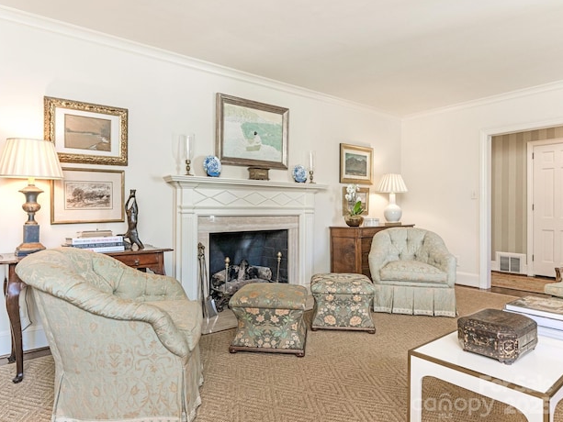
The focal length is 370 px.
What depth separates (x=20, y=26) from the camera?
8.71 feet

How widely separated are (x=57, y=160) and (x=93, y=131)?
520 mm

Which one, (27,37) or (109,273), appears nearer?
(109,273)

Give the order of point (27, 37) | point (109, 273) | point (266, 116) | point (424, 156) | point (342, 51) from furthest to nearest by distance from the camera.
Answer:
point (424, 156), point (266, 116), point (342, 51), point (27, 37), point (109, 273)

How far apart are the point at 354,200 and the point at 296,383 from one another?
9.45 feet

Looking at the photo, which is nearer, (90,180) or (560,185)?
(90,180)

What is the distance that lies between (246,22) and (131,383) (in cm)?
247

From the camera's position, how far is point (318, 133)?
14.9 feet

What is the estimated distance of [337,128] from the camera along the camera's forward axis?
4.74m

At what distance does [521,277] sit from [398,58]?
425 cm

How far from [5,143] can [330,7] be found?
236 centimetres

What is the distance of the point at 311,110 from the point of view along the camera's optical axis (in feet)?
14.6

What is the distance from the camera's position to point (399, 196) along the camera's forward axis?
5666mm

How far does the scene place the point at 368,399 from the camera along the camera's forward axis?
6.59 ft

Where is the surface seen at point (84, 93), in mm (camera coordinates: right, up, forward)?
(-1569, 938, 2929)

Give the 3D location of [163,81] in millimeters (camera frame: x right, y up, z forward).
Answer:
(-1059, 1171, 3322)

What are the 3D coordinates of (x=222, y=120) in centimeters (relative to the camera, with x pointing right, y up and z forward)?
(-58, 90, 367)

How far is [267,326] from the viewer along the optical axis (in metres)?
2.63

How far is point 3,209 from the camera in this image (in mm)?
2614

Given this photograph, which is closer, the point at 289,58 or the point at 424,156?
the point at 289,58

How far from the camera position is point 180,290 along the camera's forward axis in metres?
2.47

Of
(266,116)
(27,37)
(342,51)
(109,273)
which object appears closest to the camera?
(109,273)

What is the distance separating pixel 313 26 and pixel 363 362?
8.09 feet
